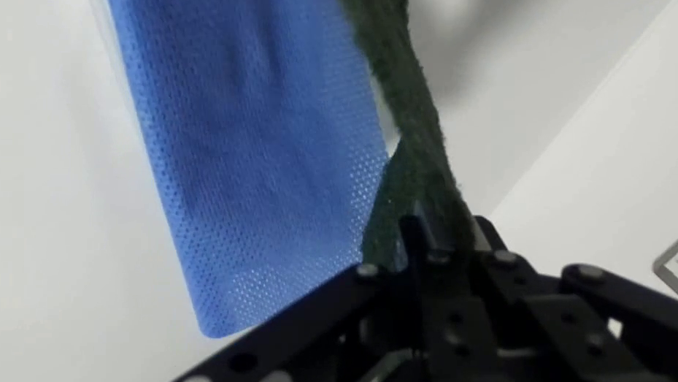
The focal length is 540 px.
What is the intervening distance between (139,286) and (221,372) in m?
0.354

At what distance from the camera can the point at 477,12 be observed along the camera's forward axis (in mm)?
375

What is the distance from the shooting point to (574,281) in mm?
120

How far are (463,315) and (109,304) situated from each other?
38.1 centimetres

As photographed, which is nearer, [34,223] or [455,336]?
[455,336]

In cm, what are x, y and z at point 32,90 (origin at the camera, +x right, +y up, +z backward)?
(-15.0, 4.9, -26.6)

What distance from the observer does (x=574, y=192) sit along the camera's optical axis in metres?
0.565

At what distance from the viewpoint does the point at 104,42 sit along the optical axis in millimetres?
264

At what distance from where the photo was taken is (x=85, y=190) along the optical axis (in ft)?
1.060

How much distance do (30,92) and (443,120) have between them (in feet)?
1.007

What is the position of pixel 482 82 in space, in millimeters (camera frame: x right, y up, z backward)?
(120, 91, -442)

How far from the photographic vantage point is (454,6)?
360mm

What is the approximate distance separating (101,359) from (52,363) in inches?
1.63

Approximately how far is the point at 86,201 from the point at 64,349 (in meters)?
0.167

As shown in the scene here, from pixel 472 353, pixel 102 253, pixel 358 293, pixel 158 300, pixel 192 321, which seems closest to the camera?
pixel 472 353

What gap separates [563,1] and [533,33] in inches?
1.25

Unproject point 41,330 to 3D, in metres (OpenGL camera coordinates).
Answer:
(-0.217, -0.101, -0.400)

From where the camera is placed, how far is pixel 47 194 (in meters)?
0.313

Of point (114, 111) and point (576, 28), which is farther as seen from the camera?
point (576, 28)

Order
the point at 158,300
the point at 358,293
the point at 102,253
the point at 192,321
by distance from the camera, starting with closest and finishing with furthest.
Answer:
the point at 358,293, the point at 102,253, the point at 158,300, the point at 192,321

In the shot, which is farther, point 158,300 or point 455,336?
point 158,300

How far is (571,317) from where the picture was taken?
98mm

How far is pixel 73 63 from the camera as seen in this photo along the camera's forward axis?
0.266 meters
